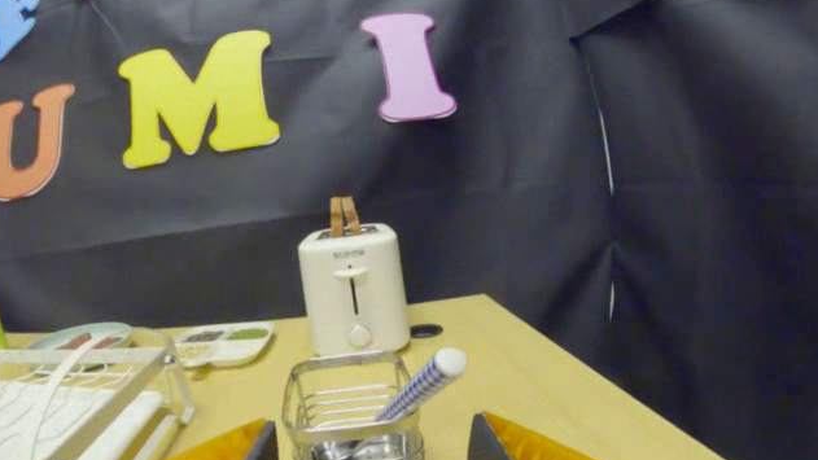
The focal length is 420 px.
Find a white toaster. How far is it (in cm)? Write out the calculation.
Pixel: (346, 264)
Opposite edges: (305, 297), (404, 284)
Size in the image = √((404 − 305)² + (297 − 284)²) = 100 px
True size ≈ 11.9 cm
Depth = focal length × true size ÷ size in the image = 420 × 11.9 ÷ 100 = 50.0 cm
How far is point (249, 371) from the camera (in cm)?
49.0
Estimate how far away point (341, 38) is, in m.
0.776
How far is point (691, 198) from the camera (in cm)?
57.9
